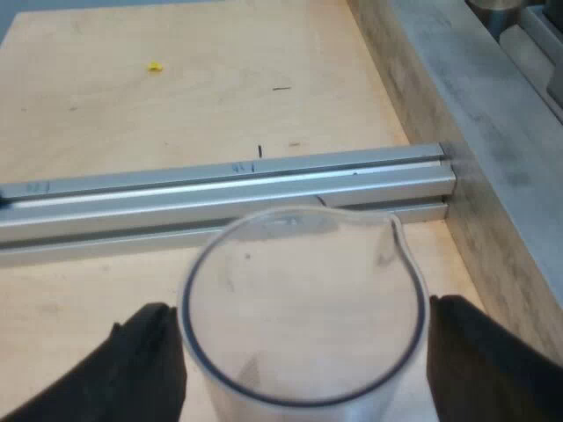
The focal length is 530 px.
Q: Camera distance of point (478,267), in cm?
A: 24.7 centimeters
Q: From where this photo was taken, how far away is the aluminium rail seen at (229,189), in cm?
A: 25.8 centimeters
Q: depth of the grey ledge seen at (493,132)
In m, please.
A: 0.252 meters
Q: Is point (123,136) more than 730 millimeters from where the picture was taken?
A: no
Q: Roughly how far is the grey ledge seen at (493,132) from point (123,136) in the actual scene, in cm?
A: 21.2 centimeters
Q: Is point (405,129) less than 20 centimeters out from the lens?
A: no
